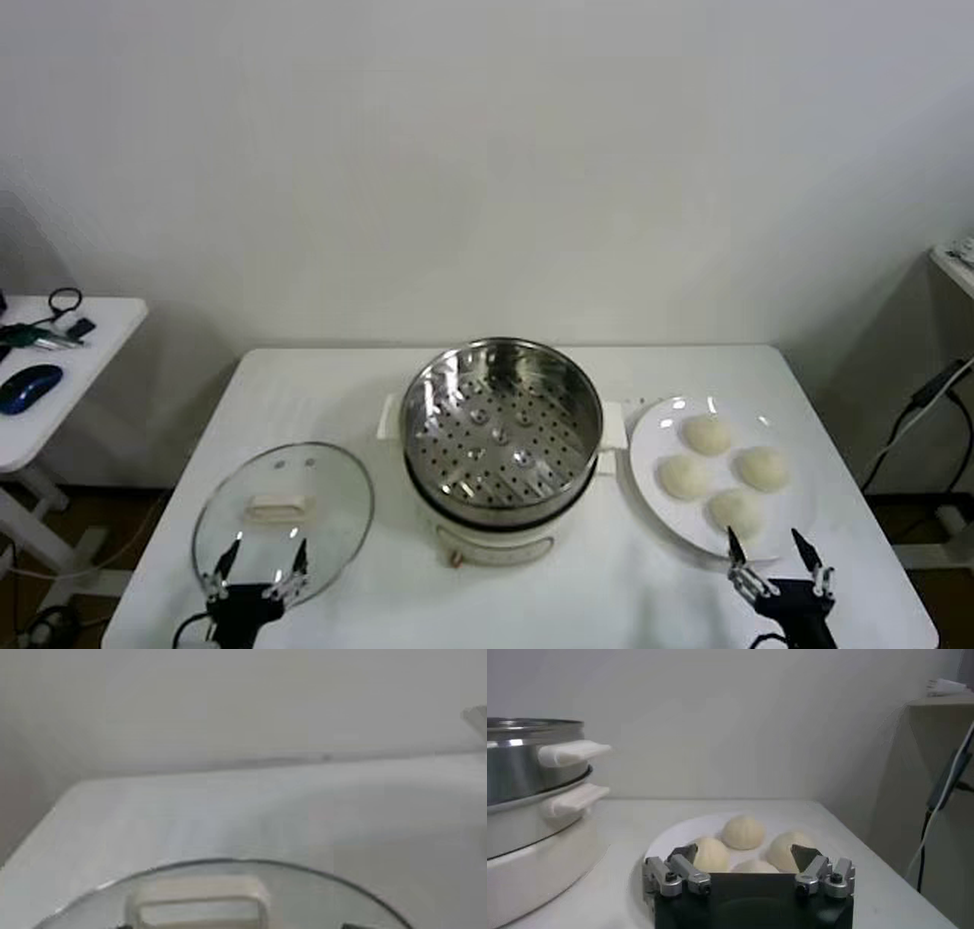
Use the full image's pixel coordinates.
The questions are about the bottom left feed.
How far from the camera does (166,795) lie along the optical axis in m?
0.614

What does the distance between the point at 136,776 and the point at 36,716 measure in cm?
15.1

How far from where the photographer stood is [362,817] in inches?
20.65

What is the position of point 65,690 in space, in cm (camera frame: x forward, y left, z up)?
(65.6, 22.8, 12.5)

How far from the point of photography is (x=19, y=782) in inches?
27.62

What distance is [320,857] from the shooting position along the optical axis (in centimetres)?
45.6

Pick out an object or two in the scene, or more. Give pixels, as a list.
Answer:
- cream handle (203, 912)

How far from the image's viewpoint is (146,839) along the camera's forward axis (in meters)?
0.510

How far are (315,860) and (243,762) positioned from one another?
0.259 meters

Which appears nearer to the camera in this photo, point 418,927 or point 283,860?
point 418,927

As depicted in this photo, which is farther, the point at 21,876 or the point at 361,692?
the point at 361,692

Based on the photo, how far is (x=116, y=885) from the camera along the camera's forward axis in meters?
0.430

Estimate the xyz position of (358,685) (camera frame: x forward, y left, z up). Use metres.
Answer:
(0.650, -0.139, 0.125)

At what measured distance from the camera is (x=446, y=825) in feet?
1.620

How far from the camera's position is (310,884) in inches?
16.23

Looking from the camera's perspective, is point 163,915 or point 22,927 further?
point 22,927

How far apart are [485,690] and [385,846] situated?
11.71 inches

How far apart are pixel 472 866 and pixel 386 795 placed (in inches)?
6.19
